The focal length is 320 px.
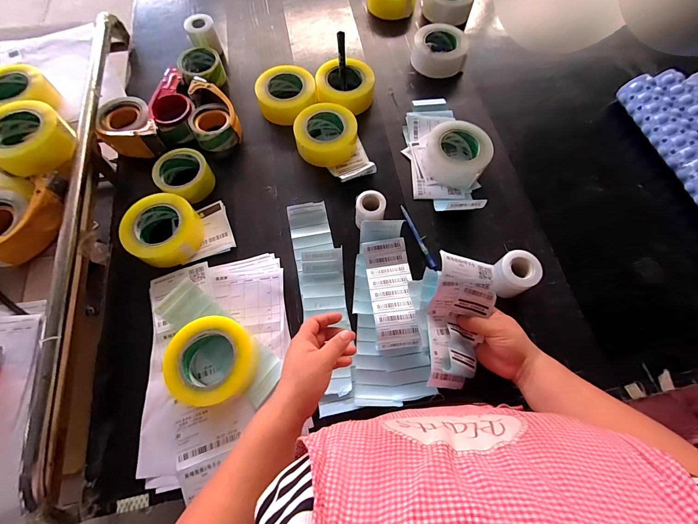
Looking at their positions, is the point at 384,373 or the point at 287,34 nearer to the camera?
the point at 384,373

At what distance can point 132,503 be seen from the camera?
437 mm

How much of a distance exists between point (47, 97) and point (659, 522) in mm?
1033

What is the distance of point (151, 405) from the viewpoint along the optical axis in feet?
1.567

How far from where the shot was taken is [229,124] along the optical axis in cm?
62.8

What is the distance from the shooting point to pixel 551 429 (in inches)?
10.87

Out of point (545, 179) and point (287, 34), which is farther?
point (287, 34)

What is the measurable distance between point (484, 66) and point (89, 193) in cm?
88.4

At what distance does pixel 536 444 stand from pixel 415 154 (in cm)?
53.8

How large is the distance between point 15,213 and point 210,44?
0.524 m

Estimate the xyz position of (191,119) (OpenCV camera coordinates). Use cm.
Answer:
(-30.9, -27.9, 63.3)

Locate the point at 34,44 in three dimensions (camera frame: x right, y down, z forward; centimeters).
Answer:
(-71.7, -49.7, 73.6)

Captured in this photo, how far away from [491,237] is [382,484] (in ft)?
1.578

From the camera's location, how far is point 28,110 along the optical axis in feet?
1.773

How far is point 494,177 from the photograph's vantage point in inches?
25.11

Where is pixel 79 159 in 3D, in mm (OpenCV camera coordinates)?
(-472, -180, 565)

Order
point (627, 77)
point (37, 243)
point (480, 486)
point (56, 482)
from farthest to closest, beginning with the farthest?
point (627, 77)
point (37, 243)
point (56, 482)
point (480, 486)

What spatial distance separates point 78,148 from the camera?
0.563 metres

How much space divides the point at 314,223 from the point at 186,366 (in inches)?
12.23

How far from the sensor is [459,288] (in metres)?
0.468

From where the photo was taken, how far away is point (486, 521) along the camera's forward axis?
0.651 feet

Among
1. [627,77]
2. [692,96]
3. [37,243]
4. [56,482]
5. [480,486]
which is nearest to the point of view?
[480,486]
